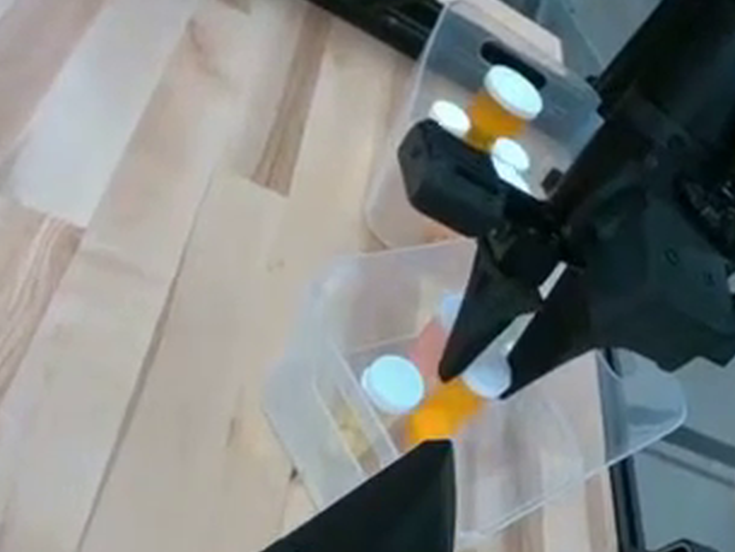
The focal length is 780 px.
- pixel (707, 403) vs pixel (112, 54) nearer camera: pixel (112, 54)
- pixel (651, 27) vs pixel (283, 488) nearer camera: pixel (651, 27)
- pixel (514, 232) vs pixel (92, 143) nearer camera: pixel (514, 232)
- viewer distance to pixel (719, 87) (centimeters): 28
